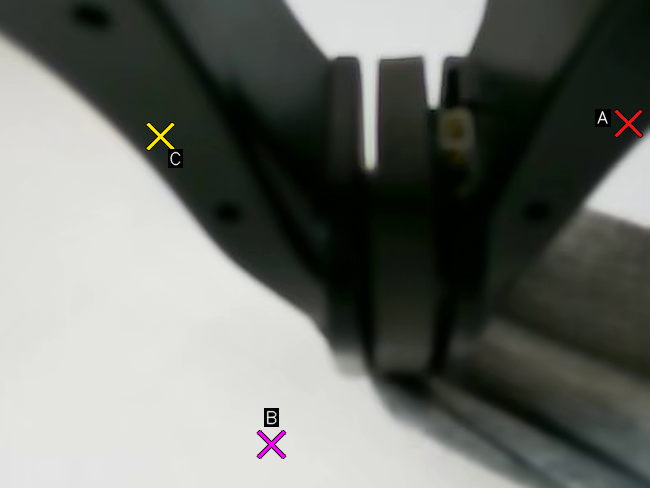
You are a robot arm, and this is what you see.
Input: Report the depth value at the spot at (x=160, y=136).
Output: 7.4 cm.
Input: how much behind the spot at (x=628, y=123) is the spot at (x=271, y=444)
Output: 50.5 cm.
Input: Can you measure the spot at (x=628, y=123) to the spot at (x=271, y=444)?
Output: 53.6 cm.
